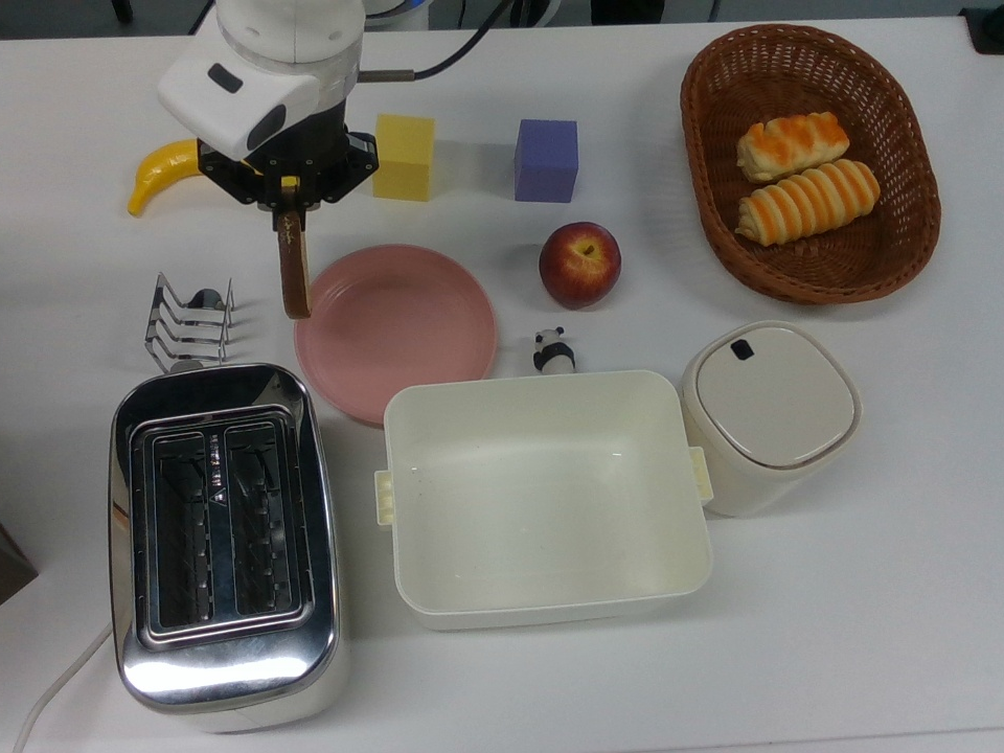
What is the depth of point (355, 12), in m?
0.538
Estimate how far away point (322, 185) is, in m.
0.717
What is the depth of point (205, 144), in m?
0.668
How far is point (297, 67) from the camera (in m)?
0.542
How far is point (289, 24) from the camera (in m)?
0.516
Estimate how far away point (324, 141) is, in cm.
62.6
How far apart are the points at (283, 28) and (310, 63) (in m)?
0.028
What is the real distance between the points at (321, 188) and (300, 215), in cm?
3.4
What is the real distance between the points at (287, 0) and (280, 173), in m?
0.189
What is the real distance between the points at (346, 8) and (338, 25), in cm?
1.1
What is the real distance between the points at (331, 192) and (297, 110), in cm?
15.0
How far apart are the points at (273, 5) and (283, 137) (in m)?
0.117
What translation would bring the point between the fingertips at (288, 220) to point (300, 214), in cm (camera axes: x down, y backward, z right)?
0.0, 2.4, 1.4
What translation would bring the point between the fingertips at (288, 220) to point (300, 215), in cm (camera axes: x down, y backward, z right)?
0.1, 2.4, 1.4
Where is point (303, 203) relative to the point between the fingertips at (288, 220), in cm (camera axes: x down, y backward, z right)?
-0.6, 4.2, 1.9
